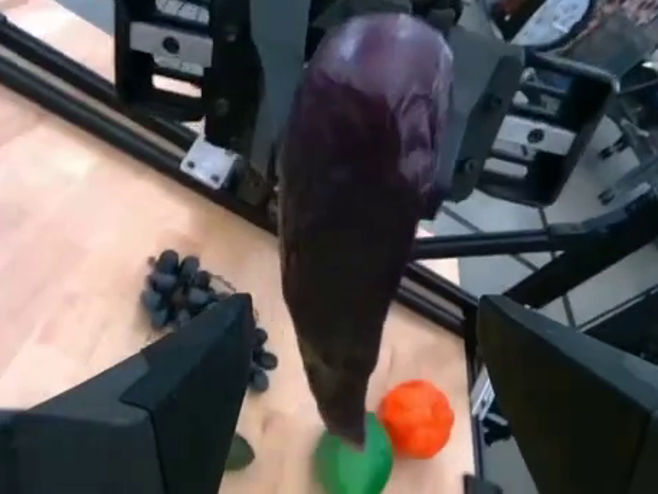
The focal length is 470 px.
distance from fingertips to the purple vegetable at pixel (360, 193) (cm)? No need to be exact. 3cm, roughly.
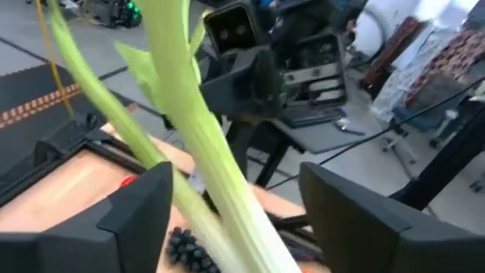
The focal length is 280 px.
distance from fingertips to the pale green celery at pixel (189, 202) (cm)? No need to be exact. 7cm, roughly.
